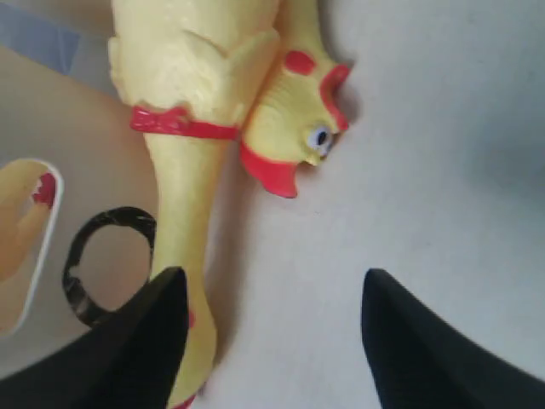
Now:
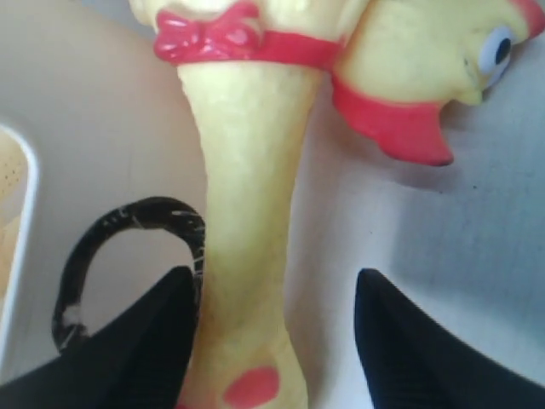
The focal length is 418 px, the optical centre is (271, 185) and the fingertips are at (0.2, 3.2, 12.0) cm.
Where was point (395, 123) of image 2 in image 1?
[270, 172]
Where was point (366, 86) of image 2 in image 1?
[256, 148]
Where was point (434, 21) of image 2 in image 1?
[287, 119]
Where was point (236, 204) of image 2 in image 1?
[175, 212]
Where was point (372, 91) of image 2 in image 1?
[259, 152]
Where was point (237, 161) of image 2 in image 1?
[175, 188]
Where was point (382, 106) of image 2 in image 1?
[264, 161]
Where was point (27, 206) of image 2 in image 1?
[56, 203]
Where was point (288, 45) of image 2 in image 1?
[203, 129]
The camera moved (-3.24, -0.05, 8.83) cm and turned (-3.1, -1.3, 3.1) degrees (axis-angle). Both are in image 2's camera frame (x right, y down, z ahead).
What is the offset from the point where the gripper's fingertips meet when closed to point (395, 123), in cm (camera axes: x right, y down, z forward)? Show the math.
Same point in image 1: (270, 172)
Lens distortion: small
Without the rotation = (270, 172) rotated by (3.1, 1.3, -3.1) degrees = (278, 149)
Disparity in x = 278 − 395 = -117 px
Pixels from centre = 278 − 271 = 7 px
Depth = (focal length × move right − pixels from centre × move ahead) ÷ disparity = (418 × (-3.24) − 7 × 8.83) ÷ (-117) = (-1354.32 − 61.81) ÷ (-117) = -1416.13 ÷ (-117) = 12.1 cm
Right of the camera = (x − centre x) × depth ÷ focal length = (395 − 271) × 12.1 ÷ 418 = 3.6 cm
Down from the camera = (y − centre y) × depth ÷ focal length = (123 − 185) × 12.1 ÷ 418 = -1.8 cm
Offset = (right, down, depth) − fingertips = (3.6, -1.8, 12.1) − (0.2, 3.2, 12.0) = (3.4, -5.0, 0.1) cm
If I closed now, would that point be between the fingertips? no
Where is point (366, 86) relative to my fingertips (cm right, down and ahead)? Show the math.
Same point in image 1: (256, 148)
Lens distortion: small
Without the rotation = (256, 148) rotated by (3.1, 1.3, -3.1) degrees = (263, 126)
Disparity in x = 263 − 366 = -103 px
Pixels from centre = 263 − 271 = -8 px
Depth = (focal length × move right − pixels from centre × move ahead) ÷ disparity = (418 × (-3.24) − (-8) × 8.83) ÷ (-103) = (-1354.32 − (-70.64)) ÷ (-103) = -1283.68 ÷ (-103) = 12.5 cm
Right of the camera = (x − centre x) × depth ÷ focal length = (366 − 271) × 12.5 ÷ 418 = 2.8 cm
Down from the camera = (y − centre y) × depth ÷ focal length = (86 − 185) × 12.5 ÷ 418 = -3.0 cm
Offset = (right, down, depth) − fingertips = (2.8, -3.0, 12.5) − (0.2, 3.2, 12.0) = (2.6, -6.2, 0.5) cm
If I closed now, would that point be between the fingertips? no
